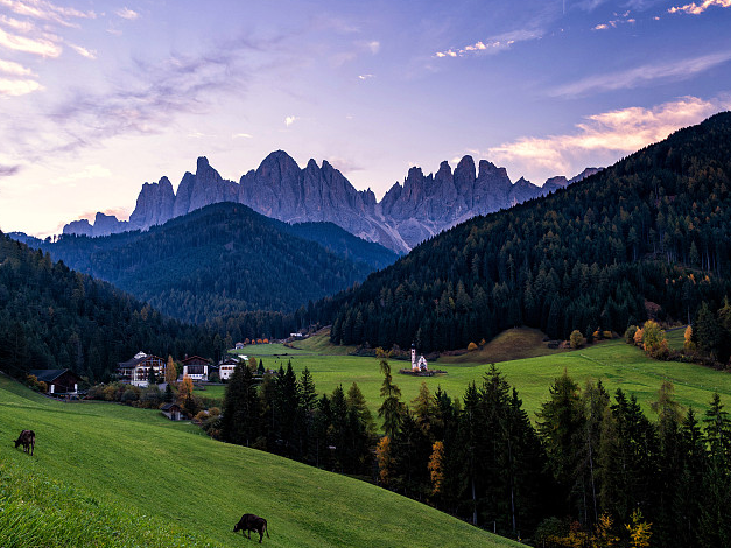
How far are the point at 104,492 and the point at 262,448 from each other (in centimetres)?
5158

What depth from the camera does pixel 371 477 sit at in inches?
2777

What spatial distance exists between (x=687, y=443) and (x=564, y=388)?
1260 centimetres

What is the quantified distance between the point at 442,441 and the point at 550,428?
14.3 meters

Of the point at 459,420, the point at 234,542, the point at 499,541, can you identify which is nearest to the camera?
the point at 234,542

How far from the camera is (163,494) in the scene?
89.7 ft

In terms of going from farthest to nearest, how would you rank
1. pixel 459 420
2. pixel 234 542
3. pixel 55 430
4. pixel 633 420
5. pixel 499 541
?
pixel 459 420
pixel 633 420
pixel 499 541
pixel 55 430
pixel 234 542

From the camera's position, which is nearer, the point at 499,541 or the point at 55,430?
the point at 55,430

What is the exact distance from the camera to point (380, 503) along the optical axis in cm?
4266

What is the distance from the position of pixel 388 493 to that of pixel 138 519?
124ft

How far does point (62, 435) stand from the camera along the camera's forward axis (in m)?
31.9

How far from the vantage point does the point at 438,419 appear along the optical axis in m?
66.9

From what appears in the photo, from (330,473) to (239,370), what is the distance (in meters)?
31.7

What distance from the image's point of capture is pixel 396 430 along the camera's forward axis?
219 feet

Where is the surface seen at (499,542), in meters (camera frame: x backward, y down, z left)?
(-40.70, 24.14, -11.84)

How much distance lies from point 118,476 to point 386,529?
20816 millimetres

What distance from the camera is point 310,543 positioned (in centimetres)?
2923

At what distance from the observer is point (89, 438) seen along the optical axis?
3406 centimetres

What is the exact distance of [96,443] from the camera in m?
33.4

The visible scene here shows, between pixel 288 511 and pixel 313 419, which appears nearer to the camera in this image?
pixel 288 511

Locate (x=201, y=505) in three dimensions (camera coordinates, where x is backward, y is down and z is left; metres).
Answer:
(-28.28, 15.06, 10.68)

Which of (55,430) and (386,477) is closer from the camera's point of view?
(55,430)

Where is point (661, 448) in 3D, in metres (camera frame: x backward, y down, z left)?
(-49.50, 18.59, -31.05)
